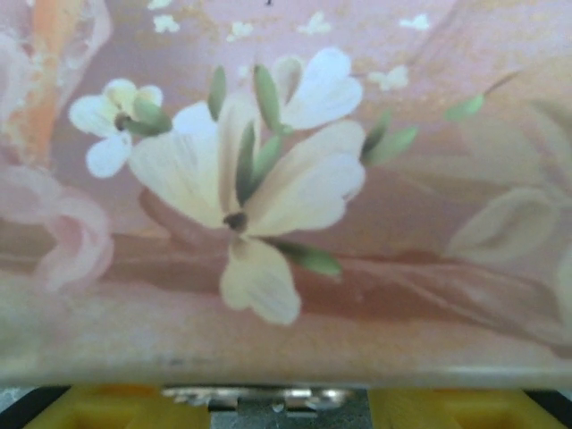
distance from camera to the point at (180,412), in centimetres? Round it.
It's roughly 6 cm from the lens.

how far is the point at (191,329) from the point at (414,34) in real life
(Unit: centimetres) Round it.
Best guess: 5 cm.

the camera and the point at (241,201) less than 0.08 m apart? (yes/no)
yes

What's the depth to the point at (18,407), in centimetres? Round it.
Roughly 6 cm.

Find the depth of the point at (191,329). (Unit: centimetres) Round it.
Approximately 5 cm.

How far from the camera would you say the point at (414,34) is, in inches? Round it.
Its depth is about 2 in.

